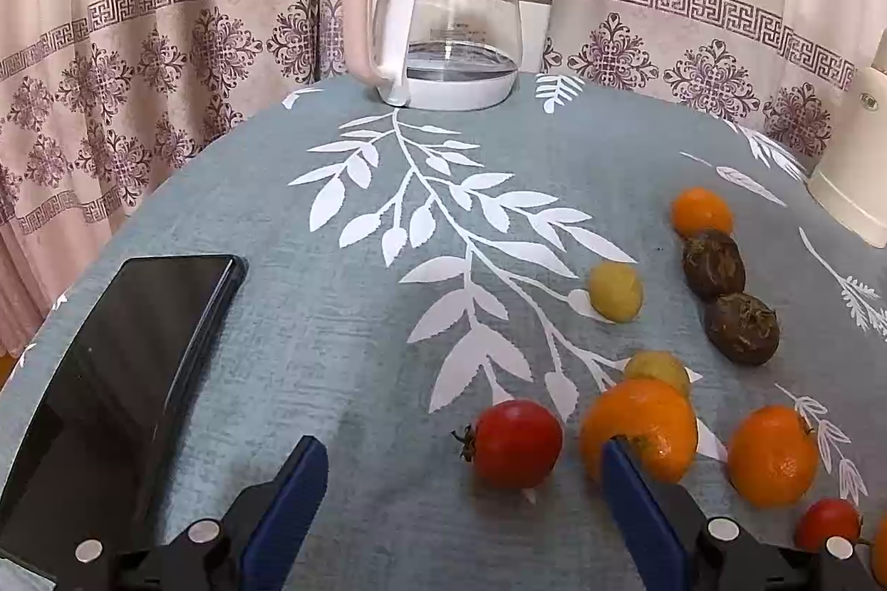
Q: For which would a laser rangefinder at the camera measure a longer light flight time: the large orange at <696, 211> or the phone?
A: The large orange
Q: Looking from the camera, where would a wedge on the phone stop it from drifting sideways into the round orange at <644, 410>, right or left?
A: Right
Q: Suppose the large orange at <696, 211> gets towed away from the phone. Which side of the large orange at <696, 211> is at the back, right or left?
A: Left
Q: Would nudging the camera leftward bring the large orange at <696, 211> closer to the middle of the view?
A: No
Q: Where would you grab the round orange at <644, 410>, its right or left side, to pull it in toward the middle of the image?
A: Left
